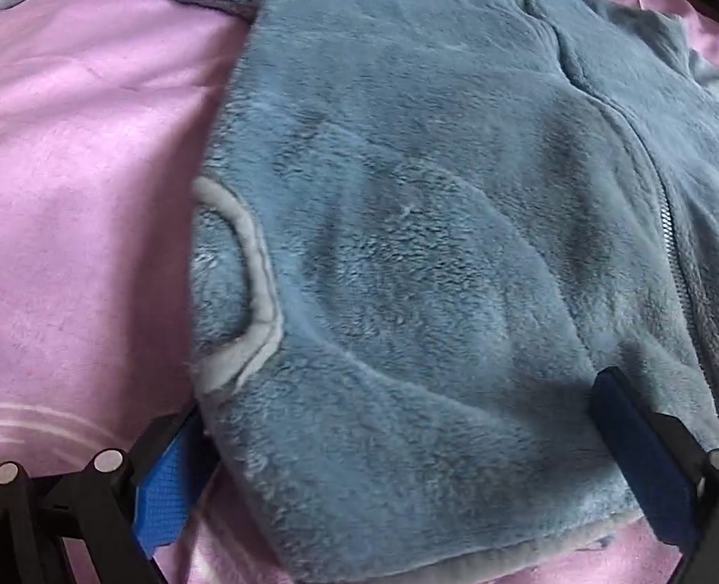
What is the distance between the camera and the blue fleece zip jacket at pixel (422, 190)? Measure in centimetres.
13
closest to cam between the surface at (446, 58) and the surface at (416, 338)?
surface at (416, 338)
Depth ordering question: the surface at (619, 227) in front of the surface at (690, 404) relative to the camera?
No.
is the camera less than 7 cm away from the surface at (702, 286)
No.
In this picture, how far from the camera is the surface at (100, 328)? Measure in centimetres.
11
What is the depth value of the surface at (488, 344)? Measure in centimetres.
10
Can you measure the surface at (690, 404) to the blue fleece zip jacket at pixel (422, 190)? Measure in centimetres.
11
